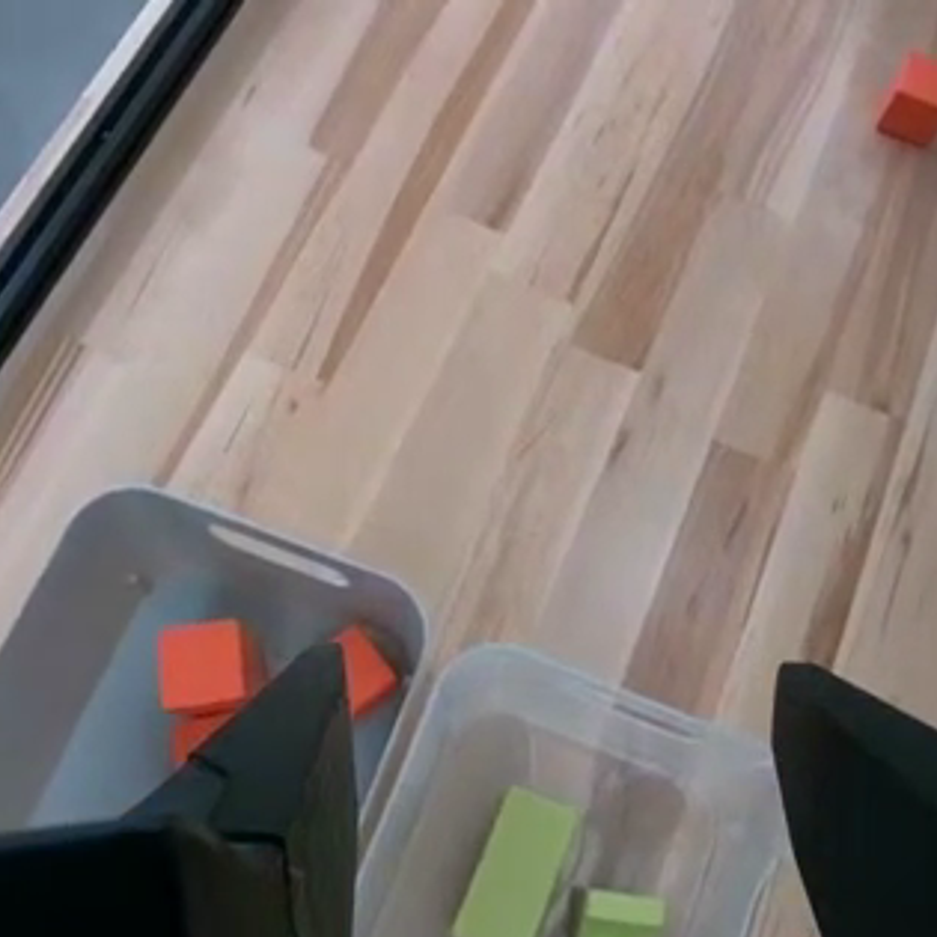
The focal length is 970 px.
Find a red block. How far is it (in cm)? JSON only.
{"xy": [923, 93], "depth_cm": 51.4}
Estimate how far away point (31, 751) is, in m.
0.377
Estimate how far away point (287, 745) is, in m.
0.076
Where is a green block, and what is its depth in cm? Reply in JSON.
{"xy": [533, 828], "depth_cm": 38.6}
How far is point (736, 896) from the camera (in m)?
0.407
